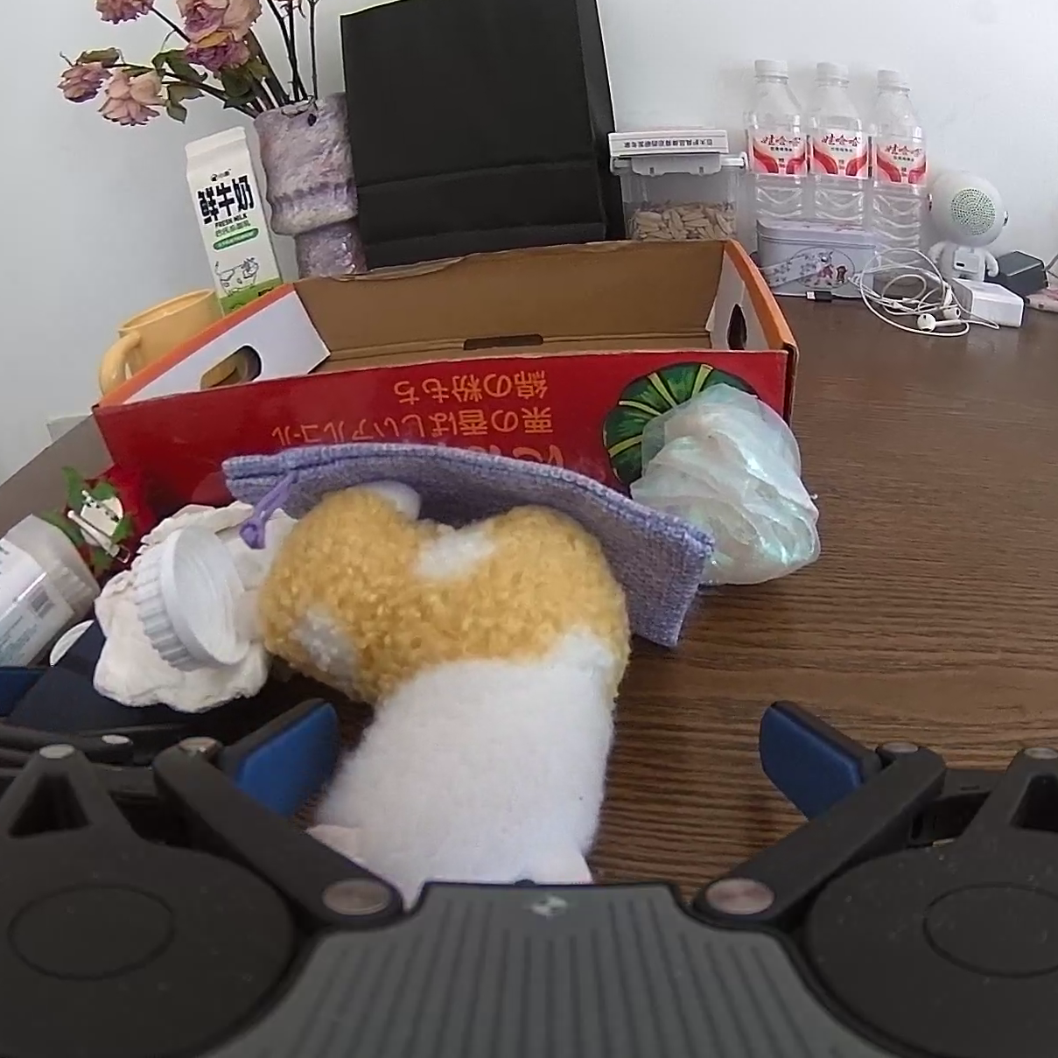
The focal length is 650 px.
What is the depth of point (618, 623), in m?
0.148
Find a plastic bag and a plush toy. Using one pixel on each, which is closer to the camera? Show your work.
Plastic bag: at (723, 467), depth ≈ 18.5 cm
Plush toy: at (485, 641), depth ≈ 13.9 cm
Depths: 13.9 < 18.5
Closer to the camera: plush toy
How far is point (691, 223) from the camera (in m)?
0.513
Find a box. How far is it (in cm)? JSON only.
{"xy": [421, 368], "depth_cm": 22.9}
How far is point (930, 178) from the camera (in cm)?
49.1
